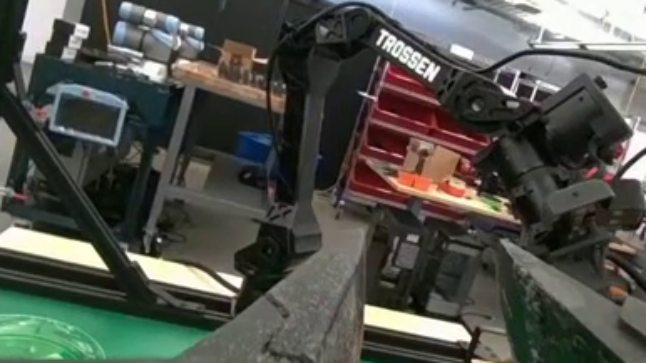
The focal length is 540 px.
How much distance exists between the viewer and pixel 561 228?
0.455 metres

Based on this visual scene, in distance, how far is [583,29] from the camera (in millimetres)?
4780

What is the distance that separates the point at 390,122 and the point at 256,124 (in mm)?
1037

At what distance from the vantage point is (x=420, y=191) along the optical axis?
3.027m

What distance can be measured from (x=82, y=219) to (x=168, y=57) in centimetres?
210.4

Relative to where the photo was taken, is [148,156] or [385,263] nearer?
[148,156]

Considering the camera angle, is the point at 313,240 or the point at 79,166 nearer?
the point at 313,240

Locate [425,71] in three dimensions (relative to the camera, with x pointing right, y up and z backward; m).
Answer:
(0.112, 0.120, -0.575)

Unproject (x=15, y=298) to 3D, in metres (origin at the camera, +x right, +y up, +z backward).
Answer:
(-0.343, -0.131, -0.644)

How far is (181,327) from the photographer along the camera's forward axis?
0.684m

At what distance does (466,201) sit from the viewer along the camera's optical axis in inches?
122.28

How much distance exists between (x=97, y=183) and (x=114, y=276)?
7.998ft

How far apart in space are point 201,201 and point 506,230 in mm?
1866

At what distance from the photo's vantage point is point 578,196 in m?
0.431

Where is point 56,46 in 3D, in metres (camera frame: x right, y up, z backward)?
(-1.175, 0.603, -2.467)

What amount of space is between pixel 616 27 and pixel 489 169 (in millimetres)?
4808

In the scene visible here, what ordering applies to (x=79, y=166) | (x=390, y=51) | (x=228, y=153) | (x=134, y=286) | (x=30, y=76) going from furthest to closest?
(x=228, y=153) → (x=79, y=166) → (x=30, y=76) → (x=134, y=286) → (x=390, y=51)

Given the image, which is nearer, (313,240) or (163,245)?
(313,240)

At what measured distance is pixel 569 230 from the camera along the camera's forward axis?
0.455 meters

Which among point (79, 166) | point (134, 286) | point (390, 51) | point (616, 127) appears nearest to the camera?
point (616, 127)

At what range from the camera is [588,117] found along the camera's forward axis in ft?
1.599

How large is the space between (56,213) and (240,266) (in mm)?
2248

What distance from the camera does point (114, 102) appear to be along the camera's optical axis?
2.452 m
